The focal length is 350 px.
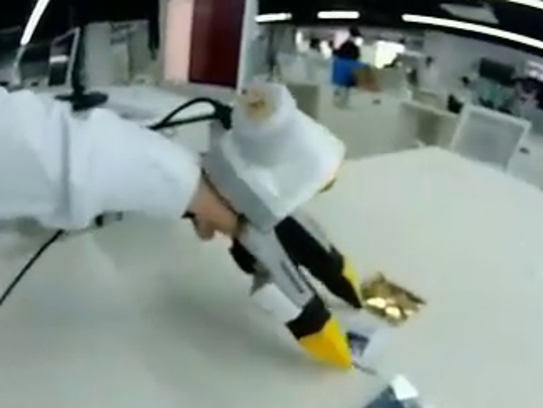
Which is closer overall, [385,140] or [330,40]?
[385,140]

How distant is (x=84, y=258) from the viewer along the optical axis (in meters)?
0.38

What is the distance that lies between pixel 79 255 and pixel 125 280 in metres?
0.09

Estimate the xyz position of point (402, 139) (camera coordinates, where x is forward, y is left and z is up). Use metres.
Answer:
(2.436, -0.951, 0.500)

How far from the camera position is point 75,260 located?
36.9cm

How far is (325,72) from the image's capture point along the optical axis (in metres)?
2.98

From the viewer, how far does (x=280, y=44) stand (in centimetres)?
470.2

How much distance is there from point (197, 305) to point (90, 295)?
0.11 m

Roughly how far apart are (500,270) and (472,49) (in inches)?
183.50

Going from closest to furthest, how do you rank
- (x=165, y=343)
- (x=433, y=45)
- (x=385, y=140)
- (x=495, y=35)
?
(x=165, y=343) < (x=385, y=140) < (x=495, y=35) < (x=433, y=45)

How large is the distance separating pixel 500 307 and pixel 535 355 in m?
0.08

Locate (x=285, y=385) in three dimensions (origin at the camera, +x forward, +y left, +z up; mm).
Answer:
(232, -12, -131)

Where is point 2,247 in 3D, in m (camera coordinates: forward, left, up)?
(0.516, 0.500, -0.058)

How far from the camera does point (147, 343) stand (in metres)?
0.26

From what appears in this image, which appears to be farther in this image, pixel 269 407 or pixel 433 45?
pixel 433 45

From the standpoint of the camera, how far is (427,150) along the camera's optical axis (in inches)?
37.82

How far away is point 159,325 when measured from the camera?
28.3cm

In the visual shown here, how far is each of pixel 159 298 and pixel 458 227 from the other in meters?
0.45

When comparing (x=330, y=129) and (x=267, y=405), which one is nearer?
(x=267, y=405)

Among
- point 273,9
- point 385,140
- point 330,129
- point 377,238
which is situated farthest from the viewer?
point 273,9

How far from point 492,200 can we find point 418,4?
468.1cm

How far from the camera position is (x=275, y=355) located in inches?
10.21

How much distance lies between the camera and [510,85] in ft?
11.56
